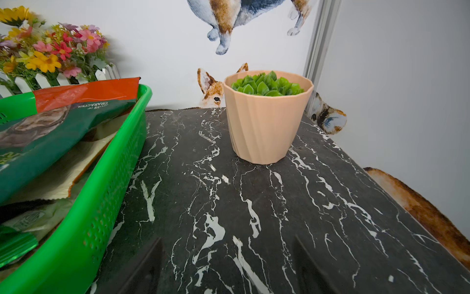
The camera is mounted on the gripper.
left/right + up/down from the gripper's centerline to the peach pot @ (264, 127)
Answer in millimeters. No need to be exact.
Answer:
51 millimeters right and 8 millimeters up
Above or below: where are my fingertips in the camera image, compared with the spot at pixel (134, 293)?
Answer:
above
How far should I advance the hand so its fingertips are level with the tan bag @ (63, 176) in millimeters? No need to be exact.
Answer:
68 millimeters
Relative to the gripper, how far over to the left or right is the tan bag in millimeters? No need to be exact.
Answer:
160 millimeters left
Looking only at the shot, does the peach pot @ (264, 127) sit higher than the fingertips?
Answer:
yes
